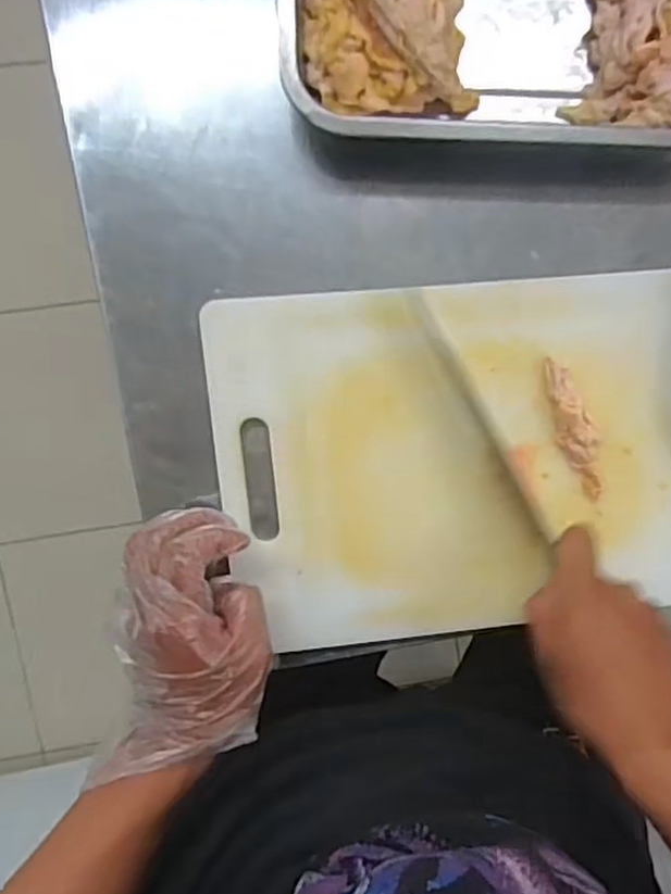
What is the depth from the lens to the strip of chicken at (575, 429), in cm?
51.7
